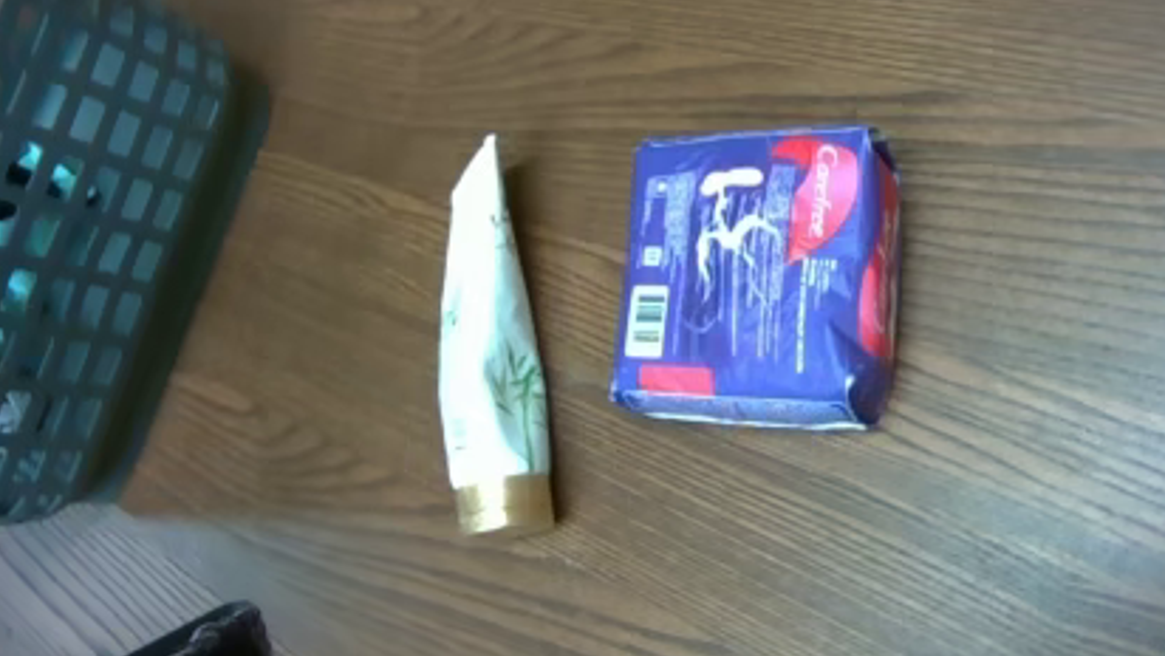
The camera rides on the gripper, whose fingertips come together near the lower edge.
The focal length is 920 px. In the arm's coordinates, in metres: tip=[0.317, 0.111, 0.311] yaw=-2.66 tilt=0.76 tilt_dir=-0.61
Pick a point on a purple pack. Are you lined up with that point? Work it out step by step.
Purple pack: pixel (756, 340)
Where the gripper would land if it went straight down: (1029, 564)
Offset right in the image ≈ -0.099 m
Offset up in the image ≈ 0.093 m
Image right, in the arm's axes = (cos(yaw), sin(yaw)) = (cos(-2.66), sin(-2.66)) = (-0.886, -0.463)
Image up, in the arm's axes = (-sin(yaw), cos(yaw)) = (0.463, -0.886)
Move = offset right × image right + offset up × image up = -0.099 × (-0.886, -0.463) + 0.093 × (0.463, -0.886) = (0.131, -0.037) m
Goal = tip + move = (0.317, 0.111) + (0.131, -0.037) = (0.448, 0.074) m
Distance to move = √(0.131² + (-0.037)²) = 0.136 m
Lined up (within 0.02 m)? 0.136 ≥ 0.02, so no
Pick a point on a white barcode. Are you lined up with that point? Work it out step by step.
White barcode: pixel (648, 306)
Where the gripper would land if it went straight down: (1029, 564)
Offset right in the image ≈ -0.154 m
Offset up in the image ≈ 0.114 m
Image right, in the arm's axes = (cos(yaw), sin(yaw)) = (cos(-2.66), sin(-2.66)) = (-0.886, -0.463)
Image up, in the arm's axes = (-sin(yaw), cos(yaw)) = (0.463, -0.886)
Move = offset right × image right + offset up × image up = -0.154 × (-0.886, -0.463) + 0.114 × (0.463, -0.886) = (0.189, -0.030) m
Goal = tip + move = (0.317, 0.111) + (0.189, -0.030) = (0.506, 0.081) m
Distance to move = √(0.189² + (-0.030)²) = 0.191 m
Lined up (within 0.02 m)? 0.191 ≥ 0.02, so no
